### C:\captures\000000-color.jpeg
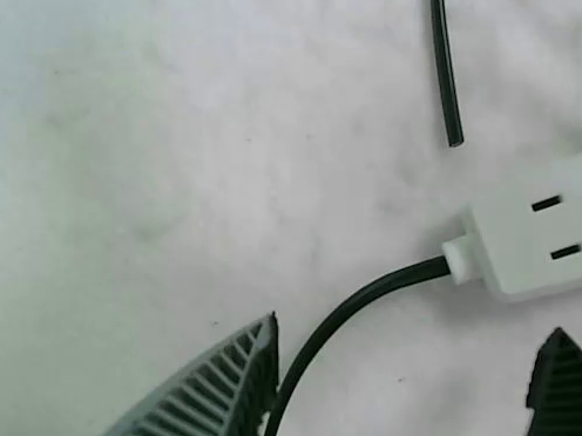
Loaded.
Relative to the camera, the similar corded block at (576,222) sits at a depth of 116 mm.
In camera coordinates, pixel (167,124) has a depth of 163 mm.
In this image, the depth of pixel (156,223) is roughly 162 mm.
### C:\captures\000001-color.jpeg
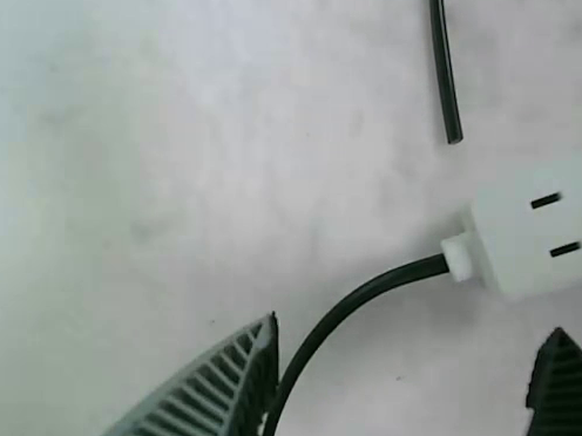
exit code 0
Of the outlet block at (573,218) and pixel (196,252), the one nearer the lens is the outlet block at (573,218).
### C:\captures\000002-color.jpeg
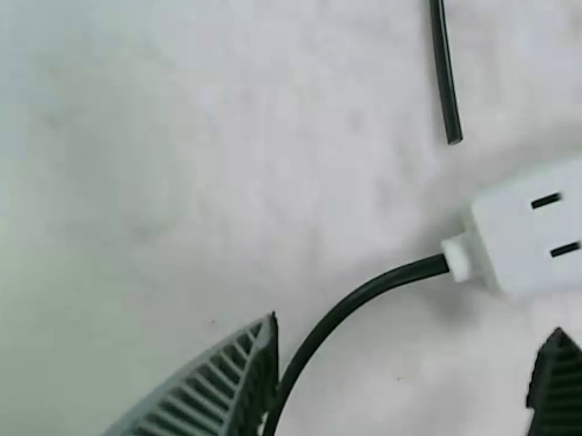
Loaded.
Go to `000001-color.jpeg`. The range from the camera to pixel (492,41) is 141 mm.
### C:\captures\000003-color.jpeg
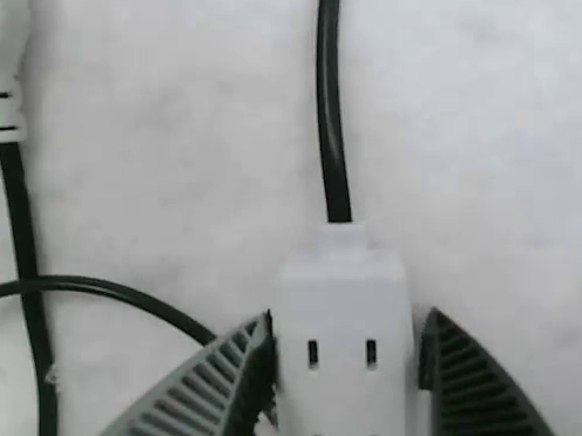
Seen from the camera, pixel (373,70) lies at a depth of 115 mm.
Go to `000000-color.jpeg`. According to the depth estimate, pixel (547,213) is 118 mm from the camera.
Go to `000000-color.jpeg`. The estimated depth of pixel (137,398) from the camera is 158 mm.
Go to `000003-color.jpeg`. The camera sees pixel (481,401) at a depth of 93 mm.
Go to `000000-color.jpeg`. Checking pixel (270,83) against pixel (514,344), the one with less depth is pixel (514,344).
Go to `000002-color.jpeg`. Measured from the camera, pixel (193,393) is 96 mm away.
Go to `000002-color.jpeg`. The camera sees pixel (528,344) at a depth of 133 mm.
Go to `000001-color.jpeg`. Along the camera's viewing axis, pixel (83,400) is 162 mm out.
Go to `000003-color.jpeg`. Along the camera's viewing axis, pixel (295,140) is 121 mm out.
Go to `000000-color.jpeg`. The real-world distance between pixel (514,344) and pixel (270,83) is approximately 98 mm.
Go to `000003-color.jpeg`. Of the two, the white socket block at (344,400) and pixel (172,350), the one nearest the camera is the white socket block at (344,400).
